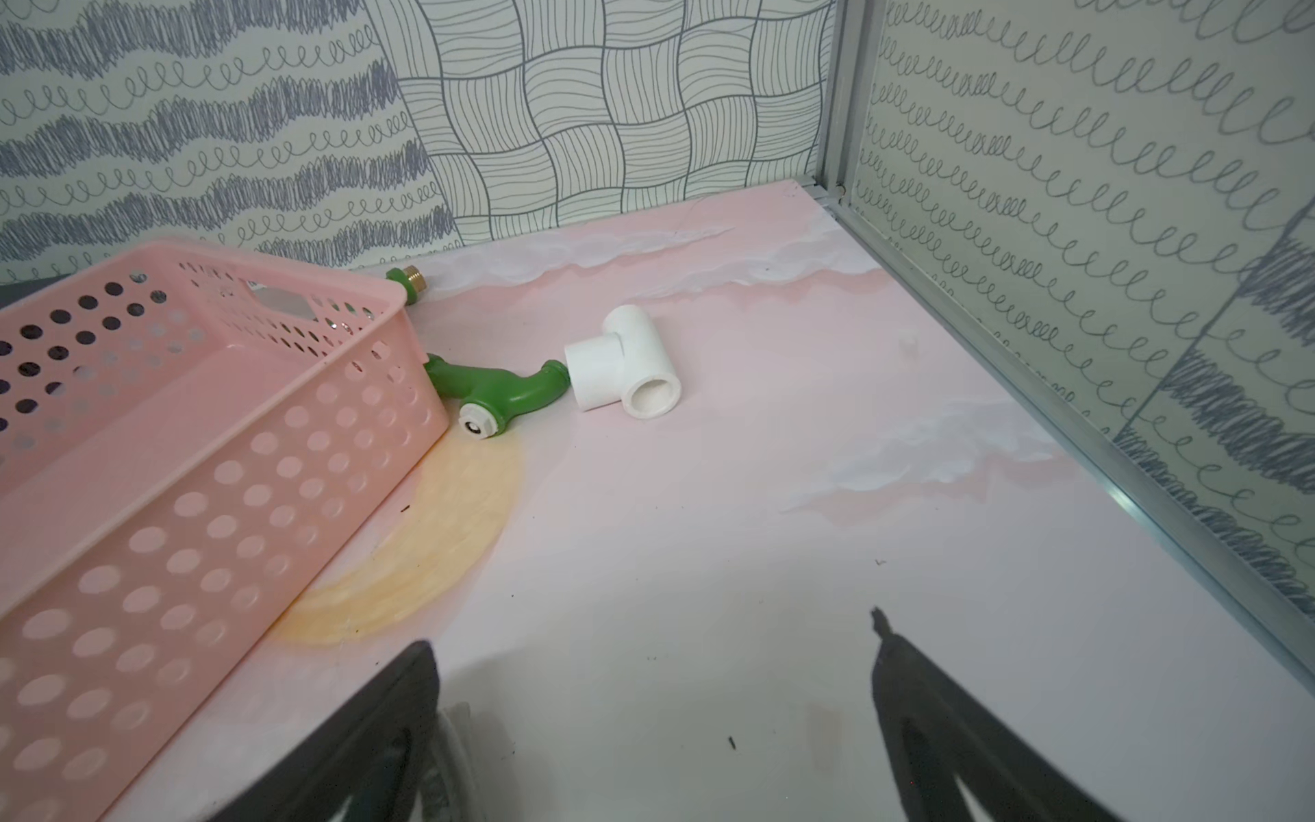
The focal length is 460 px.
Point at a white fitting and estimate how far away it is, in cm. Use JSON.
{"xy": [618, 366], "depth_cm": 26.3}
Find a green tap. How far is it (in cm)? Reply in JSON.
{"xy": [495, 395], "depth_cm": 27.1}
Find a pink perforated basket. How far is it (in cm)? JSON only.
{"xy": [221, 406], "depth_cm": 33.0}
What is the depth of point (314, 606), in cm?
21.9
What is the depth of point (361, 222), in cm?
46.8
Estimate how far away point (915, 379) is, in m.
0.274
